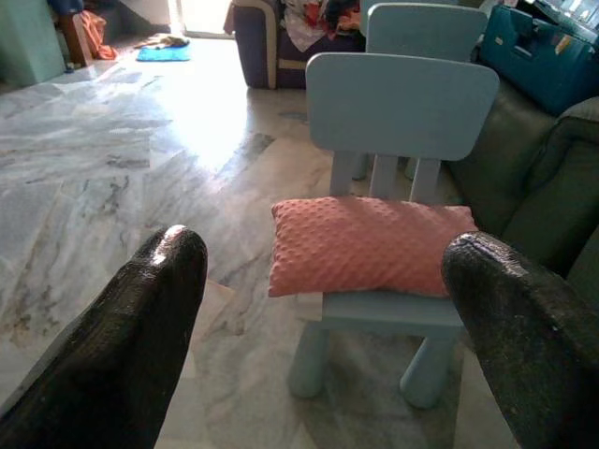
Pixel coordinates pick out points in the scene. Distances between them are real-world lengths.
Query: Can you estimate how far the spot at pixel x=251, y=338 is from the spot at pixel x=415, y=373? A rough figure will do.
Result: 41 cm.
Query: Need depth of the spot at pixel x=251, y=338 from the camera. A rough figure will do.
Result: 97 cm.
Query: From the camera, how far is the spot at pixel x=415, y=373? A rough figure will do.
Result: 83 cm.
